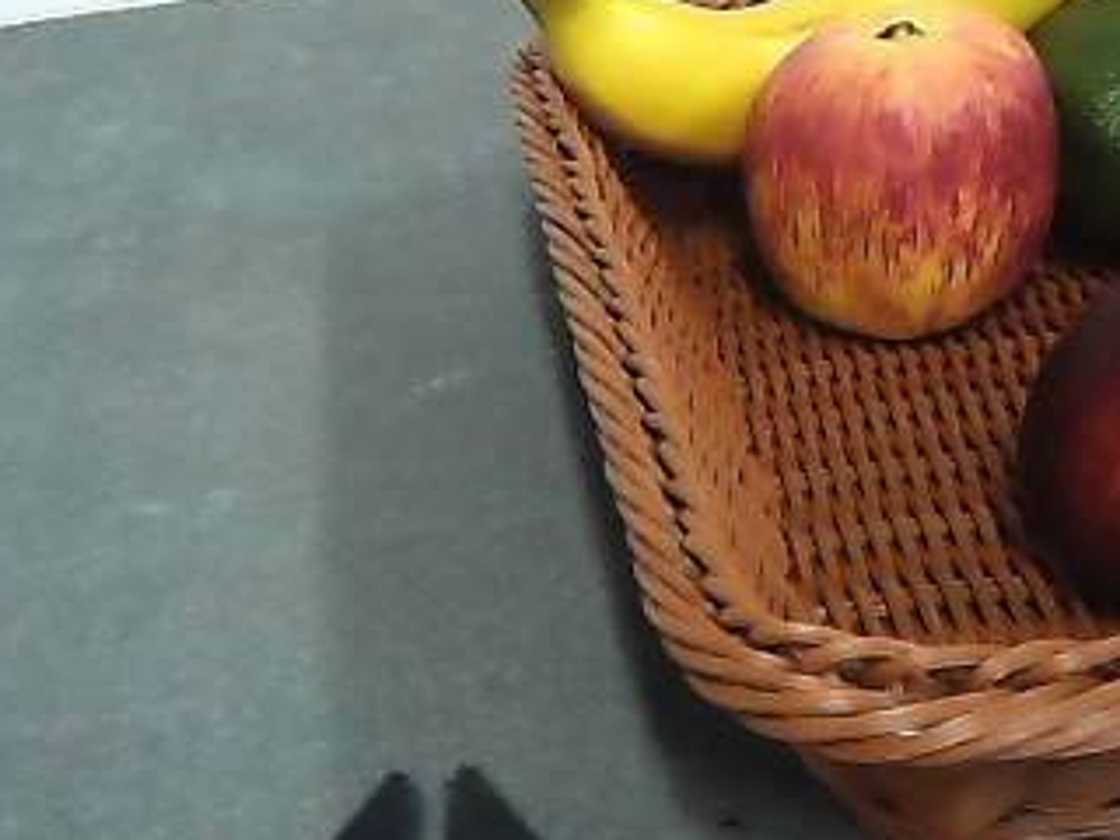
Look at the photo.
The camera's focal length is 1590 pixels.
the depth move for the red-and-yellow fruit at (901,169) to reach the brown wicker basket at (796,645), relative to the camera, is closer
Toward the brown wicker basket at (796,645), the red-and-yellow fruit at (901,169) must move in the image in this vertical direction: down.
